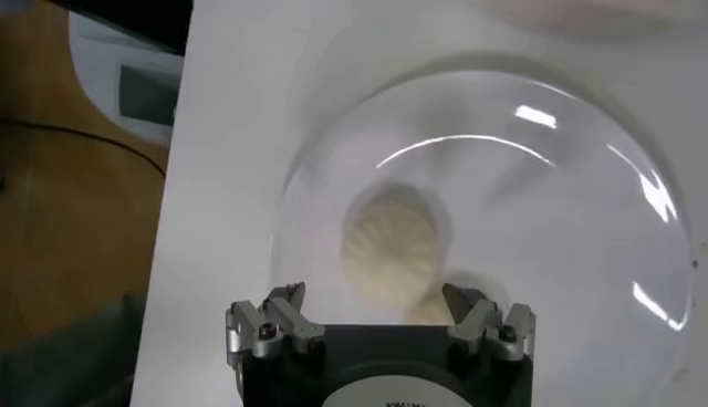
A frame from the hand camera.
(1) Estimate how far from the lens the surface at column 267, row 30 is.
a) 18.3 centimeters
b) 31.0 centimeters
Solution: b) 31.0 centimeters
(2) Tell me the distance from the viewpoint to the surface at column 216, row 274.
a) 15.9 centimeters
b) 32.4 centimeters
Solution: b) 32.4 centimeters
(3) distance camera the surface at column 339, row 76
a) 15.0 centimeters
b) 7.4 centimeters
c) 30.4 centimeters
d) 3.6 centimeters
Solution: c) 30.4 centimeters
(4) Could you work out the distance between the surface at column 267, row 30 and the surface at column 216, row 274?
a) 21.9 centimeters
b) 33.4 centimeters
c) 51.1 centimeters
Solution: a) 21.9 centimeters
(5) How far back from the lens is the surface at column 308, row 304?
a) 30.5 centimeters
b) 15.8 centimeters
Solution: a) 30.5 centimeters
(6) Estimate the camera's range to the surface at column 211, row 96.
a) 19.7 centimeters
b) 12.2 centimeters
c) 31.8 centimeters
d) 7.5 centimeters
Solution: c) 31.8 centimeters
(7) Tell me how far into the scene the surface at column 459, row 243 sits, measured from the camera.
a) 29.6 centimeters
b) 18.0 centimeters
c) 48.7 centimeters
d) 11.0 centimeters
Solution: a) 29.6 centimeters
